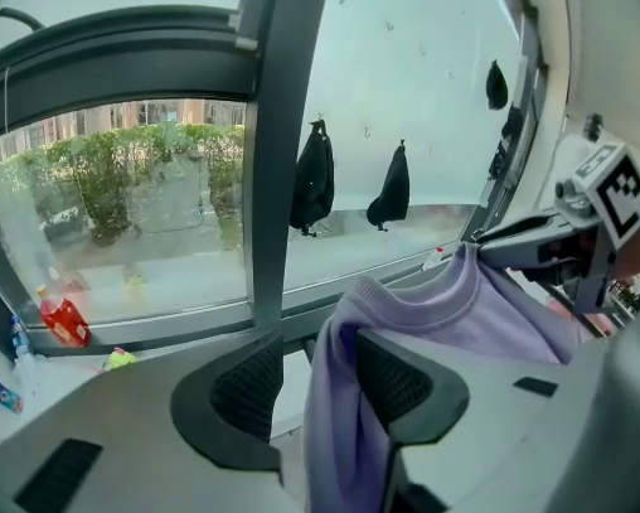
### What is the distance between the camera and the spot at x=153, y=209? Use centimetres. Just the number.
31

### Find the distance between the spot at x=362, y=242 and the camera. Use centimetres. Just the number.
73

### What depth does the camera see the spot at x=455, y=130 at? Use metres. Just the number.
0.59

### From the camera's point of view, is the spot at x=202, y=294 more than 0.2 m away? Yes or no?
Yes

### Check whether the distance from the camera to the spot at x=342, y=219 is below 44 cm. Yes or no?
No

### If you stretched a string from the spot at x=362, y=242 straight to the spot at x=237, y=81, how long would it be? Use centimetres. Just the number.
64

